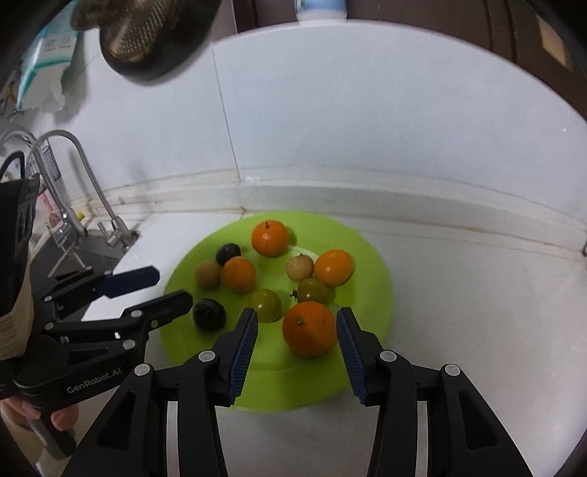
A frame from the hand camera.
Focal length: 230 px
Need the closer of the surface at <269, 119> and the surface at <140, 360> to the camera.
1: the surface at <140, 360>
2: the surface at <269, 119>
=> 1: the surface at <140, 360>
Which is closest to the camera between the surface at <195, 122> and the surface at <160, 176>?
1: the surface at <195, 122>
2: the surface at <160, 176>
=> 1: the surface at <195, 122>
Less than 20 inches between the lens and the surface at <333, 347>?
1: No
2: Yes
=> 2: Yes
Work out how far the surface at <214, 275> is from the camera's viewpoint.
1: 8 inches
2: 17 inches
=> 1: 8 inches
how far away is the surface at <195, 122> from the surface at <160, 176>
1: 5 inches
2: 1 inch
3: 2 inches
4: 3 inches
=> 1: 5 inches
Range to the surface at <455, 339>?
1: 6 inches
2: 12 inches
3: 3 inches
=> 1: 6 inches
